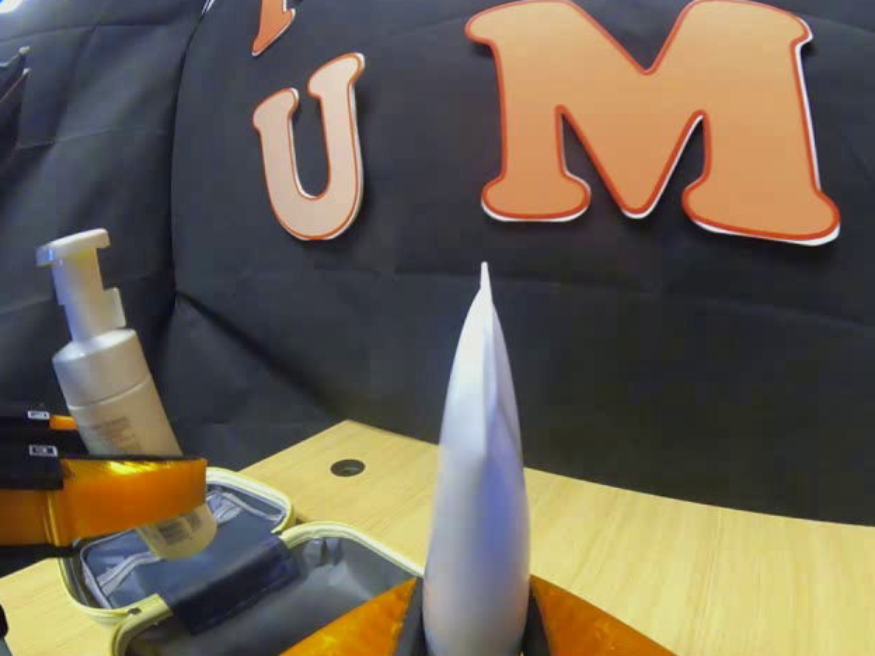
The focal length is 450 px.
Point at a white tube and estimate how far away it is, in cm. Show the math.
Position in the image: (476, 572)
Endpoints: (436, 482), (523, 482)
Size in pixels = 523 - 436 = 87 px
Real size: about 2.0 cm
Depth = focal length * real size / size in pixels = 450 * 2.0 / 87 = 10.3 cm
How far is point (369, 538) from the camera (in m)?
0.415
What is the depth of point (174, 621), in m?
0.297
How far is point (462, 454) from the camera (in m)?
0.099
